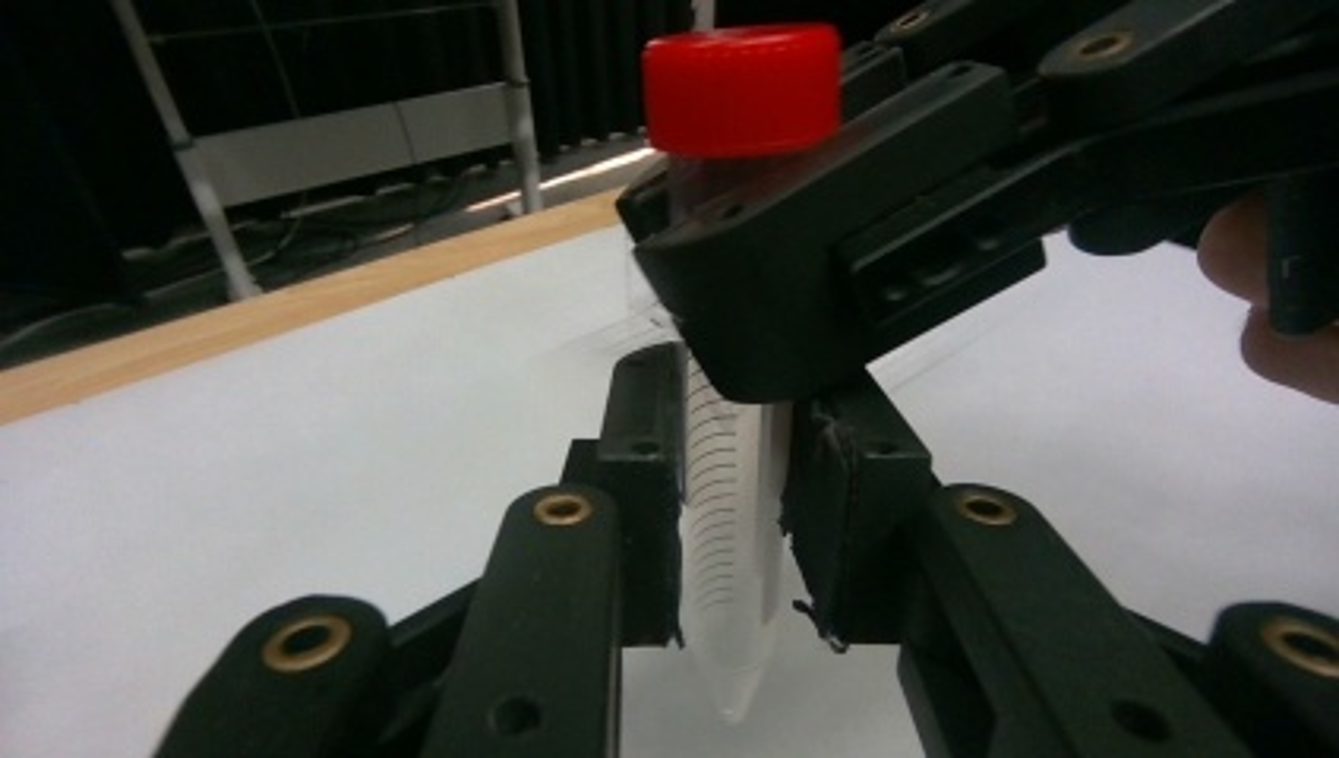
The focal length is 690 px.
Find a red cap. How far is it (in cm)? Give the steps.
Position in the image: (740, 83)
Edges: (645, 91), (838, 91)
Size in pixels = 838 - 645 = 193 px
Actual size ≈ 2.1 cm
Depth = focal length × actual size / size in pixels = 690 × 2.1 / 193 = 7.5 cm
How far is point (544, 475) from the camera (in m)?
0.295
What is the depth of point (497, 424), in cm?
32.2
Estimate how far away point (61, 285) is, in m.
1.419
